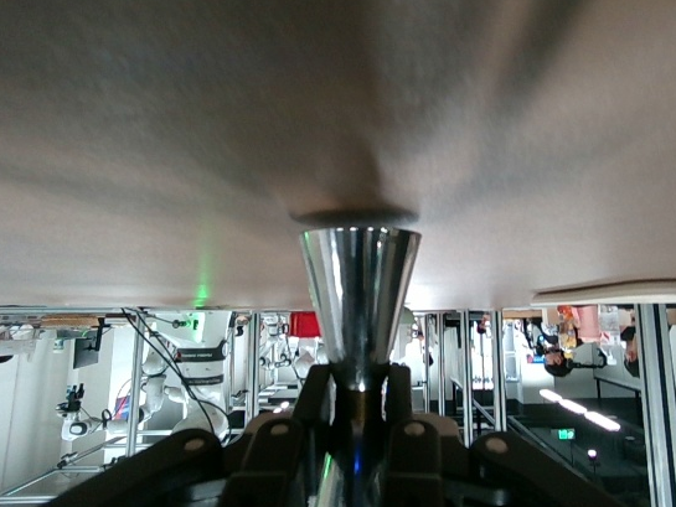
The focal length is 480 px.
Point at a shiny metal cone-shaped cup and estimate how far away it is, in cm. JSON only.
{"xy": [357, 264], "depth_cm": 13.7}
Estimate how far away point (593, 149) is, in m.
0.091
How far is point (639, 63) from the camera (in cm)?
6.2
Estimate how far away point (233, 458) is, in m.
0.114
